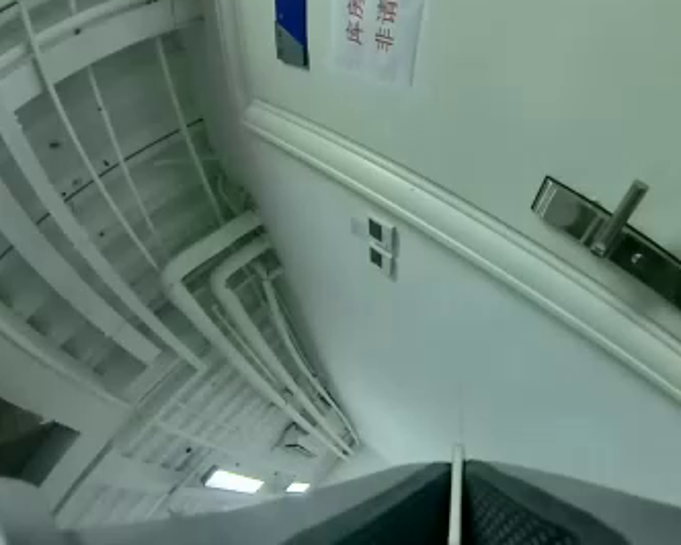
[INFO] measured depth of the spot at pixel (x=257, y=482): 3.489 m
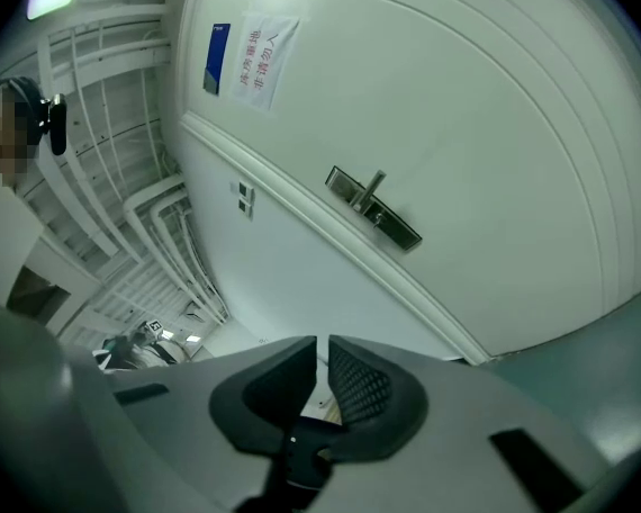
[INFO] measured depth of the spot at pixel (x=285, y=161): 0.535 m
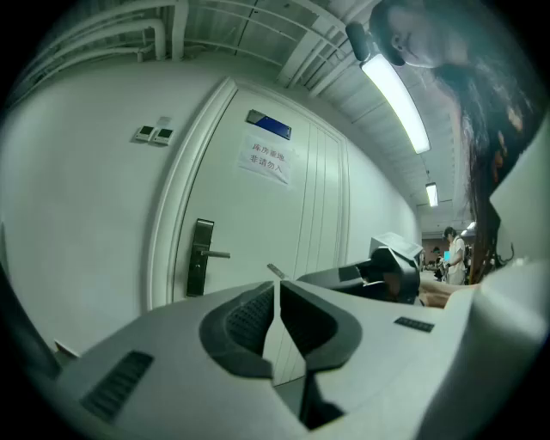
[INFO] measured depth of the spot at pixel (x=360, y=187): 1.055 m
